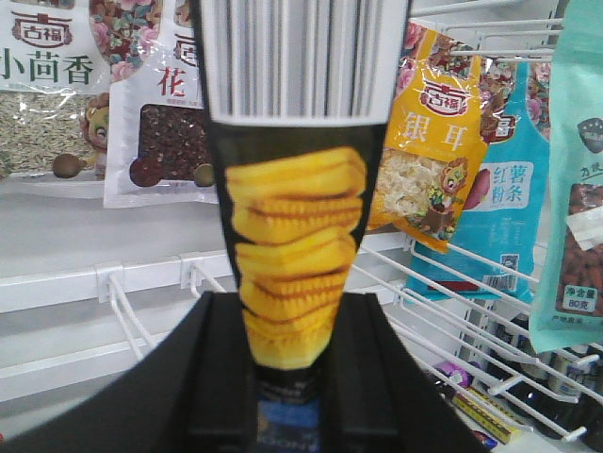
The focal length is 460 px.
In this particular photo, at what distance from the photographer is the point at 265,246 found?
80mm

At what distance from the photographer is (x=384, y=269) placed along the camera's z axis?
2.515 ft

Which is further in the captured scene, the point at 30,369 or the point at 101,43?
the point at 30,369

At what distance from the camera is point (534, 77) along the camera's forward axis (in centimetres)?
65.5

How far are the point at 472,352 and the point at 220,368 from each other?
1.051 meters

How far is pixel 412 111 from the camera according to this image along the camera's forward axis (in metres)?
0.605

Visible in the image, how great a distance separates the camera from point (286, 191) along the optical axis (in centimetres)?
7.6

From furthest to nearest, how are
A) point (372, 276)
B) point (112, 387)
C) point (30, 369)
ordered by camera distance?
point (372, 276)
point (30, 369)
point (112, 387)

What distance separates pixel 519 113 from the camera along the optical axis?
66.8cm

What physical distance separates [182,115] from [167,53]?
51 mm

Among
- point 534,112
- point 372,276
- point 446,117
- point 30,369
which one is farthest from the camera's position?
point 372,276

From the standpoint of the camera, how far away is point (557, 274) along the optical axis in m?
0.273

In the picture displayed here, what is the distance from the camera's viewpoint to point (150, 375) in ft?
0.251

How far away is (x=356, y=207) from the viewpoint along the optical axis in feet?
0.274

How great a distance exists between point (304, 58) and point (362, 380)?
5.6 centimetres

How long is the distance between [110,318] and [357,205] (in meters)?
0.501

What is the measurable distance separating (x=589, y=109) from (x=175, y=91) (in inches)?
11.58

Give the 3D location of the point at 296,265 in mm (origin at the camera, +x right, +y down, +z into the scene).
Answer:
(1, 10, 82)

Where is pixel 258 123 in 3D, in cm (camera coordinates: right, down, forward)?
(-0.5, -1.4, 7.3)

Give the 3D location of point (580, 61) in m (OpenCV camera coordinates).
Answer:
(0.163, -0.084, 0.263)

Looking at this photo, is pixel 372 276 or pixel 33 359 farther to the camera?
pixel 372 276

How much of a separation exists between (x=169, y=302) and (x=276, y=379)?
0.488 metres
